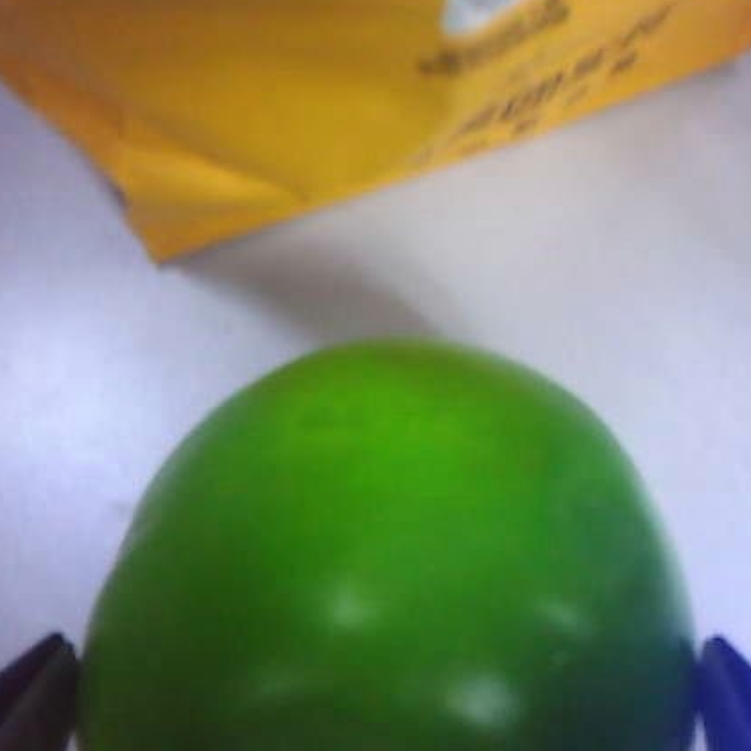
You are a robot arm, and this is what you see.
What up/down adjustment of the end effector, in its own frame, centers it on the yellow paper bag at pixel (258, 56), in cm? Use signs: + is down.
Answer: -6.2
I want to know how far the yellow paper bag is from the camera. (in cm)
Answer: 8.8
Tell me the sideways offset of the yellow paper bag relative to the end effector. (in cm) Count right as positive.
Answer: -1.3
